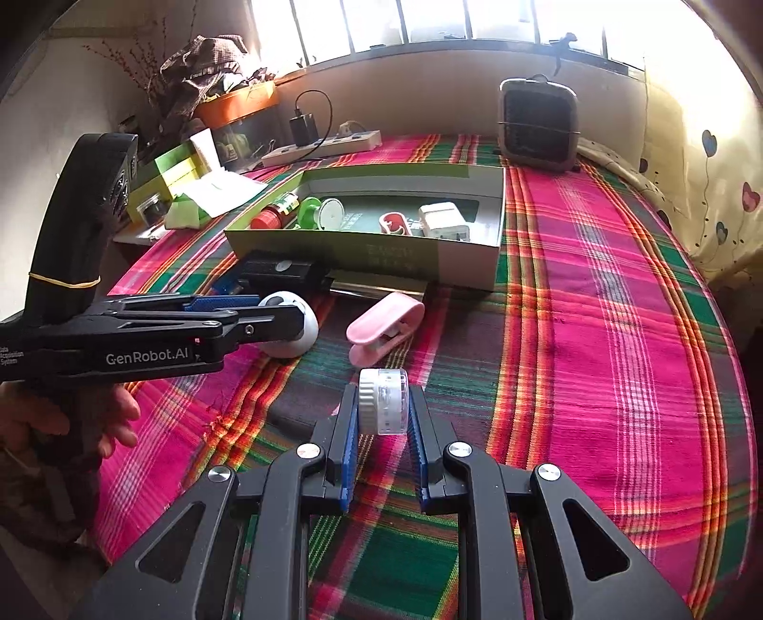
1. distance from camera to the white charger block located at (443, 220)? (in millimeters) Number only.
212
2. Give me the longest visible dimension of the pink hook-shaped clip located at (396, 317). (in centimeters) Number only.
4.7
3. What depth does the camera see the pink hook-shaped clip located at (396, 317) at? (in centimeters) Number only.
15.2
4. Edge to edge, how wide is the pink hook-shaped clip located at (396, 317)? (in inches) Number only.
1.0
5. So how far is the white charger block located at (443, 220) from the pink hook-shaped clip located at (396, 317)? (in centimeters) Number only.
10.4
